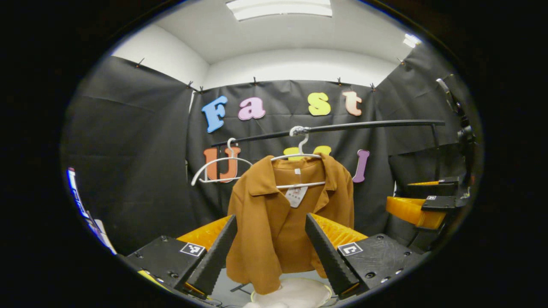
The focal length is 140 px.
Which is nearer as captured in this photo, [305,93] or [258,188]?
[258,188]

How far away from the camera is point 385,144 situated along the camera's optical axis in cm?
80.6

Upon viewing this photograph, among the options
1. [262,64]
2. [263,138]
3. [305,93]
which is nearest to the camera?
[263,138]

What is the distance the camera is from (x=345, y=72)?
1.238m

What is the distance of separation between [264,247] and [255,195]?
167 mm

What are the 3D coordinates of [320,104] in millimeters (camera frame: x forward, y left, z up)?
(985, -378, 483)

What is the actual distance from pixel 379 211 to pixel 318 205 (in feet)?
2.985

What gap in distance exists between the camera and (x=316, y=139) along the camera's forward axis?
0.945m

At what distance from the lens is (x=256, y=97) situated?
1.040 m

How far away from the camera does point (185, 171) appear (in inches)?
36.43

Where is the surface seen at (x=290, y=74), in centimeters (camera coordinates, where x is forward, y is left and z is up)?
(147.1, -21.3, 122.0)

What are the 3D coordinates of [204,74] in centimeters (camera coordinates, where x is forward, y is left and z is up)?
(160.6, 111.7, 149.8)

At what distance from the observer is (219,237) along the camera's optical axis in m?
0.093

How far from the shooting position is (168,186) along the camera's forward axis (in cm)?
75.1

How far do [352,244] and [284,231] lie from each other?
34.3 cm

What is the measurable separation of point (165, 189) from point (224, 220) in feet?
3.088

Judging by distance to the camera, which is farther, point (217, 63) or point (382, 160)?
point (217, 63)

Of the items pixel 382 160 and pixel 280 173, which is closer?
pixel 280 173

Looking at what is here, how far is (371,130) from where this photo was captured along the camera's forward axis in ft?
2.823

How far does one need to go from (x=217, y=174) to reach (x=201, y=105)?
88.2 cm

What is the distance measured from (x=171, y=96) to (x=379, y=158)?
176.3 centimetres

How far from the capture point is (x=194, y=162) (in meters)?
0.985

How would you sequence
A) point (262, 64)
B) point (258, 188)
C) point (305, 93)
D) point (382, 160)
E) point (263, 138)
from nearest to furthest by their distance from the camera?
point (258, 188) < point (263, 138) < point (382, 160) < point (305, 93) < point (262, 64)
